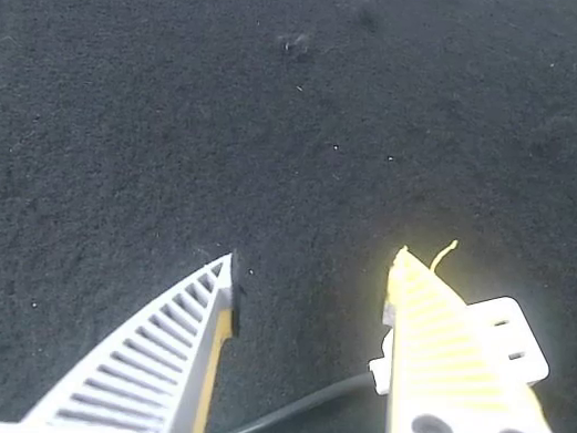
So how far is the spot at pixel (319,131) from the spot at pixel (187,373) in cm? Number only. 18.2
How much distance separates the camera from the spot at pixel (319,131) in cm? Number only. 25.1
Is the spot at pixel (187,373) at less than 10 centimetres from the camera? yes
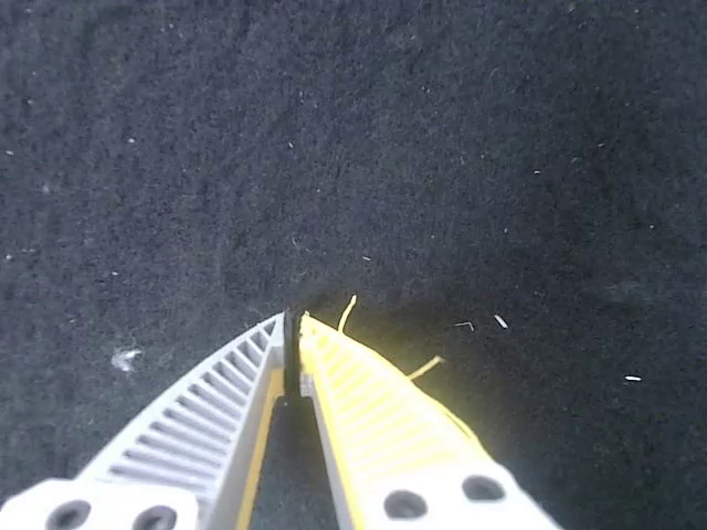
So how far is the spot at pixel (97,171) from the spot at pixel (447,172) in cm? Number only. 9.3
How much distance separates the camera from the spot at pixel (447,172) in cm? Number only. 13.8
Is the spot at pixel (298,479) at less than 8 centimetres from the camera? no
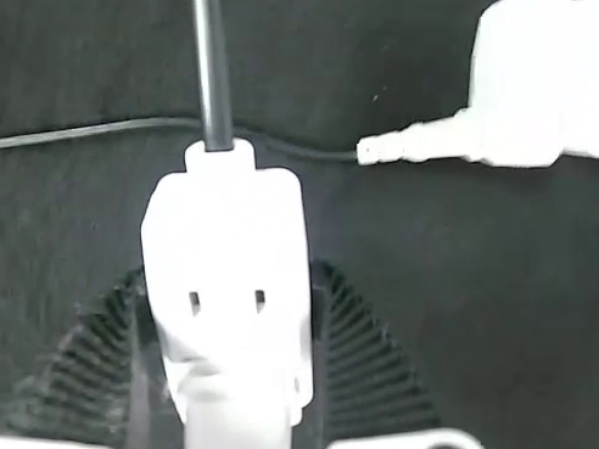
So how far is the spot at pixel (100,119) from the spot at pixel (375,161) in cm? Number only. 9.4
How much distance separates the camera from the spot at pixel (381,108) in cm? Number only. 19.1
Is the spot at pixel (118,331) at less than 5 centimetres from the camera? no
